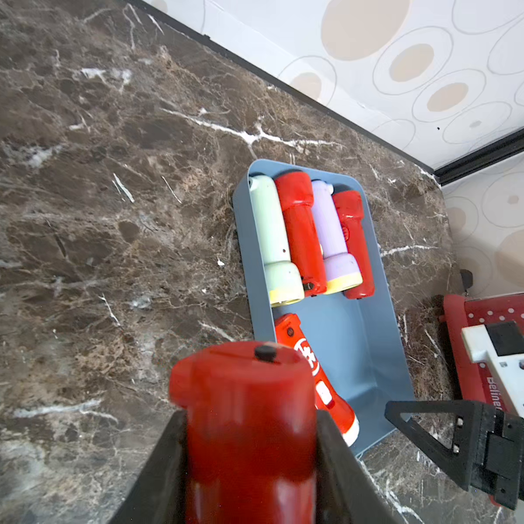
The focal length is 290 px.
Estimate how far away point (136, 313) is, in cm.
23.0
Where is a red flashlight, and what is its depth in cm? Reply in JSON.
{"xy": [294, 186], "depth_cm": 30.3}
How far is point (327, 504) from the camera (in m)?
0.072
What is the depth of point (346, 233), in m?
0.350
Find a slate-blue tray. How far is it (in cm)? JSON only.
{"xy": [352, 333], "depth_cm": 36.1}
